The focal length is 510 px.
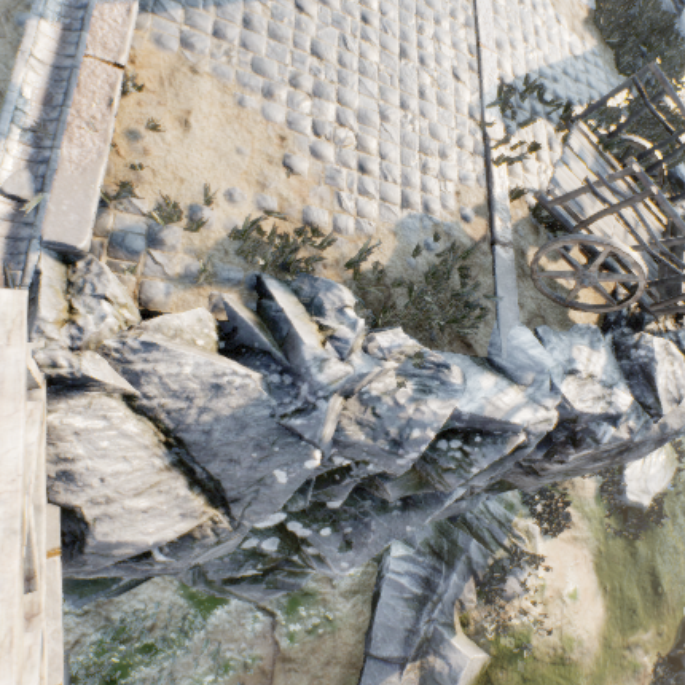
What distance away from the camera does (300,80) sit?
5.15 meters

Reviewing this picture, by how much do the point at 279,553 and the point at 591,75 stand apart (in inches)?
321

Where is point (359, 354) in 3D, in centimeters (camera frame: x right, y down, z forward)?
(17, 9, 429)

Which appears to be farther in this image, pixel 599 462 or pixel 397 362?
pixel 599 462

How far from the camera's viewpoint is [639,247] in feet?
15.1

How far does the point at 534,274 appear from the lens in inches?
216

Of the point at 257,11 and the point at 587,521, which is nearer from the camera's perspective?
the point at 257,11

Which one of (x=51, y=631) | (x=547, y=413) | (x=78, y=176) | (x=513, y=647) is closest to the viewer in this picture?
(x=51, y=631)

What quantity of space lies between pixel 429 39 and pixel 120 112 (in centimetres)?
382

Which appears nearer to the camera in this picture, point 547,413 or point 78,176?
point 78,176

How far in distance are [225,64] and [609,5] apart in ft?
22.4

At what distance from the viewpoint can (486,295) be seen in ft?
17.3

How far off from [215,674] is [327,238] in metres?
7.96

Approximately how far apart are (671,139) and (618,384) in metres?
2.74

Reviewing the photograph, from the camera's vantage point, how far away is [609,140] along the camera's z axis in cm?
532

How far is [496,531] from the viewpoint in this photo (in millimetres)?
12409

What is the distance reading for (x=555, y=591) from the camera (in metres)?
13.1

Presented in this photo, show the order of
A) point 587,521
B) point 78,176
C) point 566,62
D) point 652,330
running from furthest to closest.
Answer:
point 587,521 → point 566,62 → point 652,330 → point 78,176

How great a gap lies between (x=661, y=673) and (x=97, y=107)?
20036 mm

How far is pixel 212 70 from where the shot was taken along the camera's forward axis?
4797 mm

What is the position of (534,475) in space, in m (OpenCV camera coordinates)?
(2.65, 1.81, 6.75)

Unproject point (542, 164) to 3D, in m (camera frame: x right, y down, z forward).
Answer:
(2.63, -2.33, 6.30)

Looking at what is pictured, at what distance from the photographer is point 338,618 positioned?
10335 millimetres
